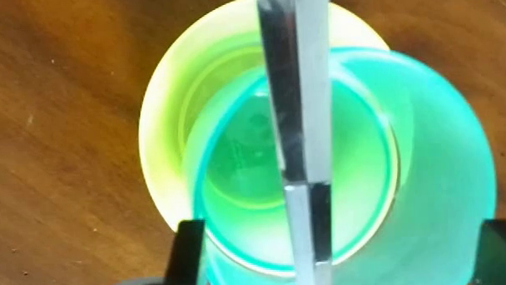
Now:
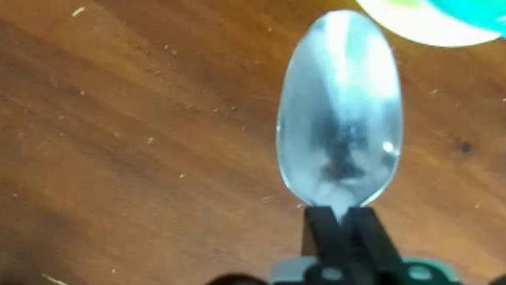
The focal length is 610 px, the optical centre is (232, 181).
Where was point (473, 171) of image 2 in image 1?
out of view
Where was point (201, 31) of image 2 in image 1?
[17, 228]
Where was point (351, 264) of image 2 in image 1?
on the gripper
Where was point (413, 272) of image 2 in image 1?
on the gripper
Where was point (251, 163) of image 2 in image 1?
out of view
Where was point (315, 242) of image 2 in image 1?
on the gripper
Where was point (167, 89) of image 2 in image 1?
out of view
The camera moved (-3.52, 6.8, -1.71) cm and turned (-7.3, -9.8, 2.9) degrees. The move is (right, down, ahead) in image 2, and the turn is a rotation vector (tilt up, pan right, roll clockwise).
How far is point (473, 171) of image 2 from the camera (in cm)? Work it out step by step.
Match in image 1: out of view, so can't triangulate
Depth ≈ 35.0 cm
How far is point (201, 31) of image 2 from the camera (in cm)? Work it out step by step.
Match in image 1: (17, 228)
Lens distortion: small
Corrected for the turn = (17, 228) rotated by (7.3, 9.8, -2.9) degrees = (130, 157)
Parallax in y = 157 − 31 = 126 px
Pixels from centre = 157 − 181 = -24 px
Depth = (focal length × move down − pixels from centre × move ahead) ÷ parallax = (610 × 6.8 − (-24) × (-1.71)) ÷ 126 = (4148 − 41.04) ÷ 126 = 4106.96 ÷ 126 = 32.6 cm
